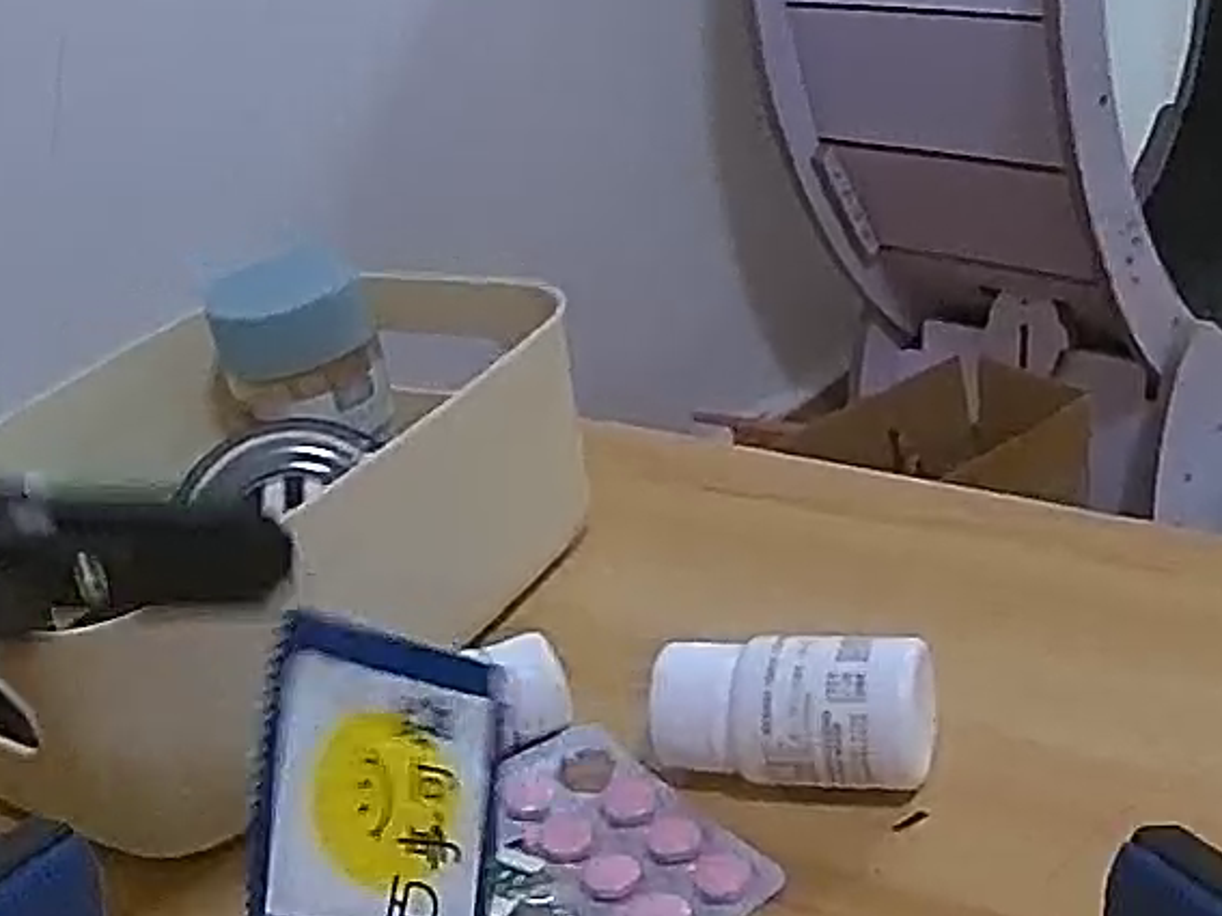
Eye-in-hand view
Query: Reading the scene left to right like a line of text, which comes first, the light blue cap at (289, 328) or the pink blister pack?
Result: the light blue cap
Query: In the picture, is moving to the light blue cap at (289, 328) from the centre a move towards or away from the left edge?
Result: towards
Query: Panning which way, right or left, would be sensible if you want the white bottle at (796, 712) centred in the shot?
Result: right
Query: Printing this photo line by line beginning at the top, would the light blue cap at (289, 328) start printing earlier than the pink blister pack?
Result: yes
